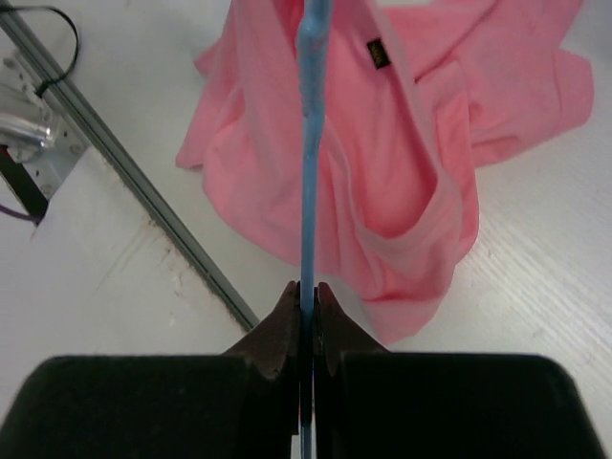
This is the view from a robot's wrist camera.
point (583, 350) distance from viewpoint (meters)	0.253
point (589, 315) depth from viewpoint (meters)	0.254
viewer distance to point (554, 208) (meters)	0.266
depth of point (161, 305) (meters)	0.369
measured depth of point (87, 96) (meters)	0.436
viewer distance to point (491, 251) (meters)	0.278
